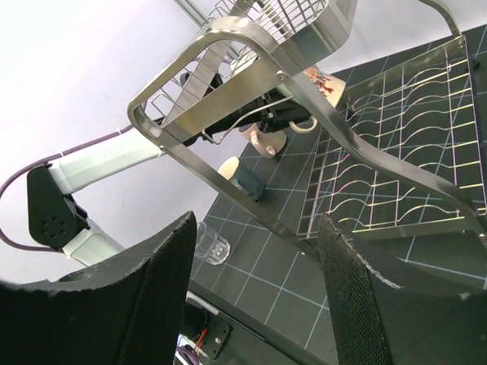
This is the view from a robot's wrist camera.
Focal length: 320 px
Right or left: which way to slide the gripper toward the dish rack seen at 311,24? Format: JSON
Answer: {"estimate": "right"}
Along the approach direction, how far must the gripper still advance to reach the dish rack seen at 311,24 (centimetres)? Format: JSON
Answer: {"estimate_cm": 15.6}
